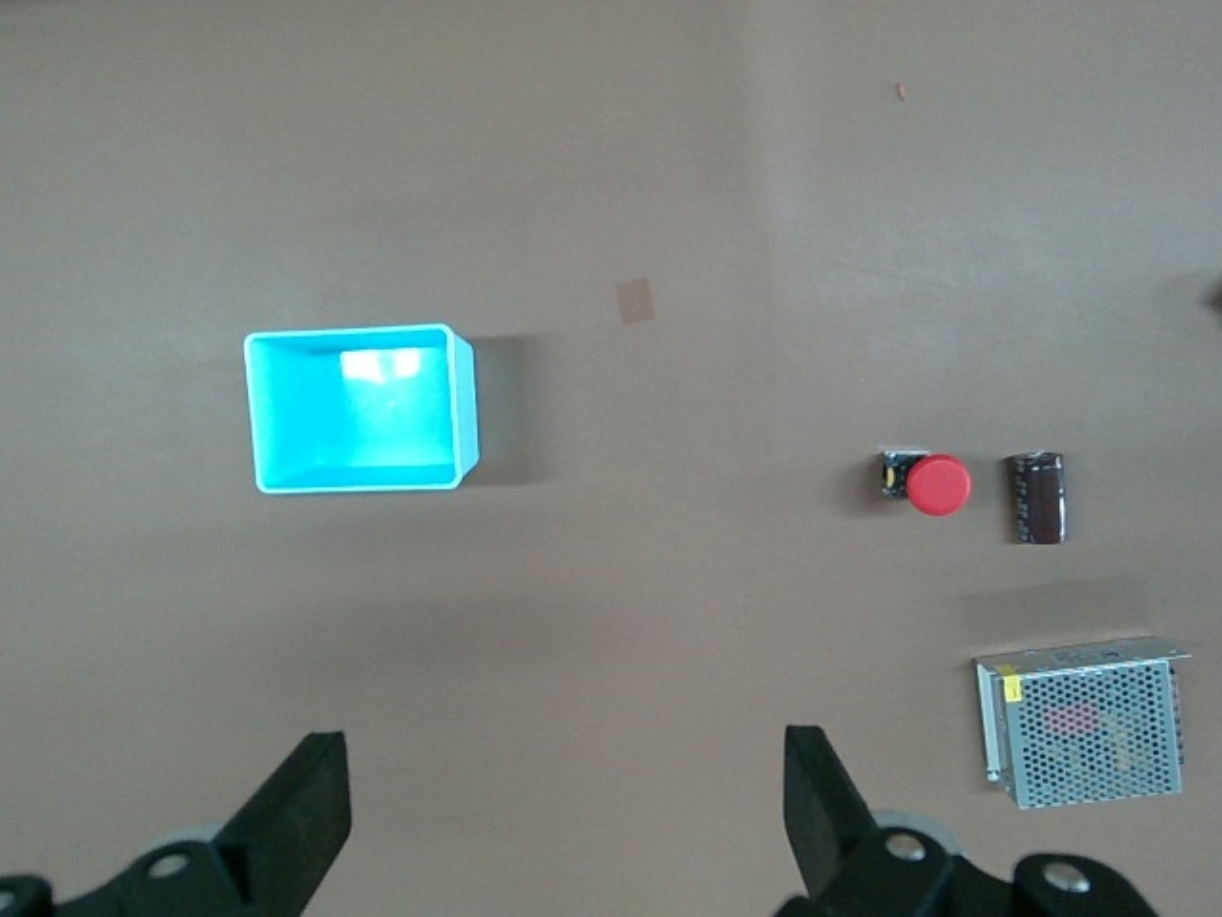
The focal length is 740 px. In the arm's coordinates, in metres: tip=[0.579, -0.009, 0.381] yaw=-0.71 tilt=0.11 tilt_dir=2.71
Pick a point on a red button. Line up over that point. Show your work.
Red button: at (940, 478)
Spot straight below the gripper: (656, 488)
Offset right in the picture ≈ 0.181 m
Offset up in the picture ≈ 0.015 m
Picture right, in the arm's axes = (cos(yaw), sin(yaw)) = (cos(-0.71), sin(-0.71)) = (0.758, -0.652)
Picture up, in the arm's axes = (-sin(yaw), cos(yaw)) = (0.652, 0.758)
Move = offset right × picture right + offset up × picture up = 0.181 × (0.758, -0.652) + 0.015 × (0.652, 0.758) = (0.147, -0.107) m
Target = tip + move = (0.579, -0.009) + (0.147, -0.107) = (0.726, -0.116) m
Distance to move = √(0.147² + (-0.107)²) = 0.182 m
Lined up to begin with (within 0.02 m)? 0.182 ≥ 0.02, so no
